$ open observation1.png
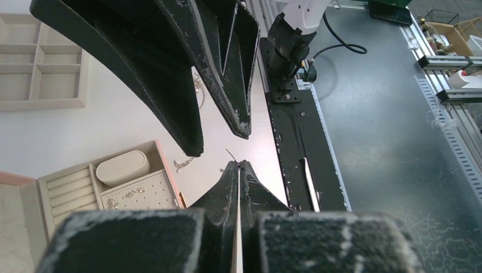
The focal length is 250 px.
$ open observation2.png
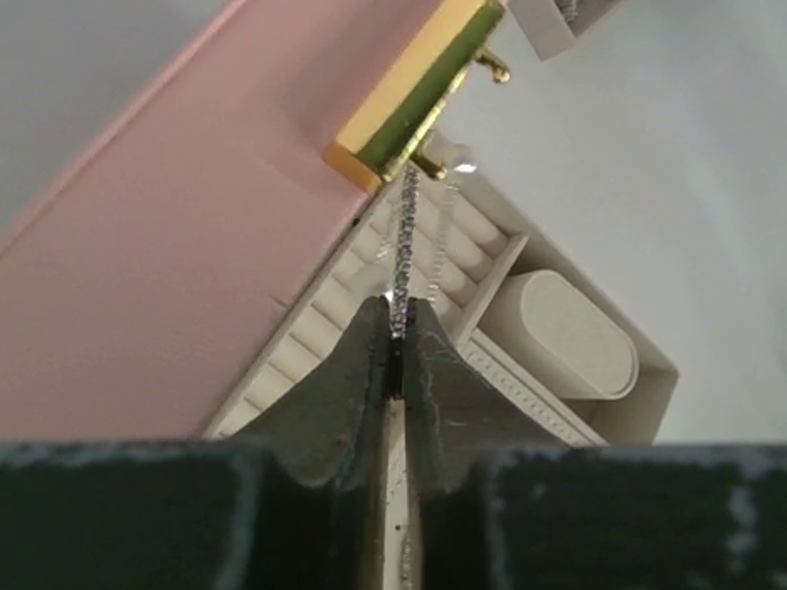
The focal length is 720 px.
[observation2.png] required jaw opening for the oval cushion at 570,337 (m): 0.042
